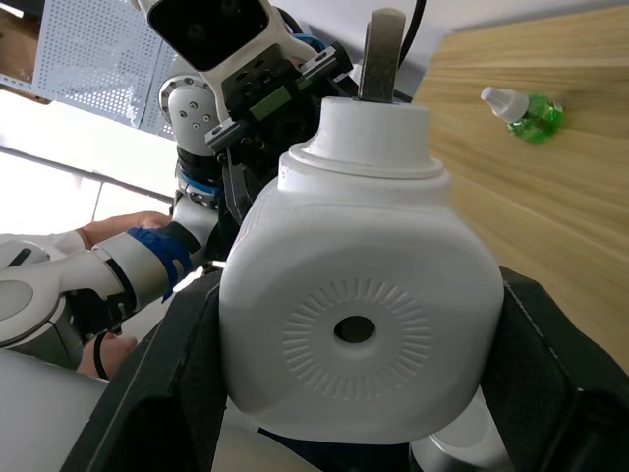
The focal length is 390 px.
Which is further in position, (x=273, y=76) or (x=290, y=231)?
(x=273, y=76)

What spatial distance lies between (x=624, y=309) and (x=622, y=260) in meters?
0.037

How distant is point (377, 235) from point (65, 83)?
1.520 metres

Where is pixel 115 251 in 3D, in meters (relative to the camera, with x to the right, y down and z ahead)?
(-0.157, 0.011, 0.296)

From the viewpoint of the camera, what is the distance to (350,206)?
0.070 m

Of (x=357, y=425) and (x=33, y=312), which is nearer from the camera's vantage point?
(x=357, y=425)

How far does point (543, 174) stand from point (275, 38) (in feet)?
1.028

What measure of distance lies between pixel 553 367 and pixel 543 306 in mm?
15

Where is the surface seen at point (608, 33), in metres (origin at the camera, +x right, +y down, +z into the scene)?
(0.268, -0.186, 0.341)

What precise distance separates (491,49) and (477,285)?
0.540m

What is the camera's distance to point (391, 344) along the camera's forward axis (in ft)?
0.257

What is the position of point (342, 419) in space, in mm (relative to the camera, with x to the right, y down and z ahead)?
(6, 41, 85)

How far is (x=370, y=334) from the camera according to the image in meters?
0.081

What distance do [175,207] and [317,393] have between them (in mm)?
302

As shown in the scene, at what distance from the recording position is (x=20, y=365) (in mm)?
208

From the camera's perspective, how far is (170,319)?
0.239 feet

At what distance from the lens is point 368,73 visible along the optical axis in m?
0.077

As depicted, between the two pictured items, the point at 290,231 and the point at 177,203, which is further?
the point at 177,203

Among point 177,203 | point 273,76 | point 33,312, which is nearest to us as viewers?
point 273,76

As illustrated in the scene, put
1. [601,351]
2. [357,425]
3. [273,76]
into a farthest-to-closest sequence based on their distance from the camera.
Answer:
[273,76]
[357,425]
[601,351]

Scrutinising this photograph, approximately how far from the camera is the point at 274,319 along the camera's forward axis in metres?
0.074

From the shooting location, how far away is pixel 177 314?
0.245ft

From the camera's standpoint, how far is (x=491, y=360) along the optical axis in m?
0.084
